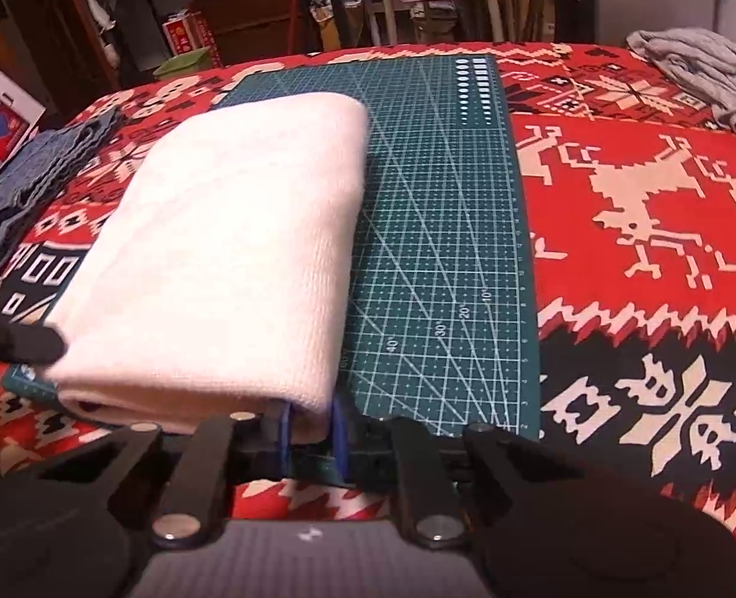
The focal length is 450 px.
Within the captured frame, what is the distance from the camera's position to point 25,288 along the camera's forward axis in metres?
0.275

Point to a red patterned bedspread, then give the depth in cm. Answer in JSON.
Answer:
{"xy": [659, 227], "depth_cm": 21.7}

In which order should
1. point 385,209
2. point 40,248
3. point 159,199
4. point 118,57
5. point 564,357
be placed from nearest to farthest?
point 564,357 < point 159,199 < point 385,209 < point 40,248 < point 118,57

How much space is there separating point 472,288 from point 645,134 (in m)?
0.219

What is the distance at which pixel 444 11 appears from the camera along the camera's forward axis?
1429 millimetres

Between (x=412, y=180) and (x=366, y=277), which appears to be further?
(x=412, y=180)

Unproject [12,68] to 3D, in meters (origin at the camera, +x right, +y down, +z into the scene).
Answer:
(-1.368, -0.918, 1.180)

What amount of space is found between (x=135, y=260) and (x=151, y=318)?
3.9cm

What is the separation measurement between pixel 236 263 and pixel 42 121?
5.939 ft

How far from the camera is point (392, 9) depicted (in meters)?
1.154

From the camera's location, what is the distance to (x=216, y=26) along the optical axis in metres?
1.616

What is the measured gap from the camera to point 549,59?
407 millimetres

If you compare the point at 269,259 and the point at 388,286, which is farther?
the point at 388,286

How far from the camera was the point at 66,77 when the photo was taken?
202.3 cm

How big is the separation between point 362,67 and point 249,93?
12.7 cm

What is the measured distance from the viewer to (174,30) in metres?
1.722

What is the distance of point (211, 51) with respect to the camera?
169.7 centimetres

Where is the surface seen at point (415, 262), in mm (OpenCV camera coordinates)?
(24, -18, 227)
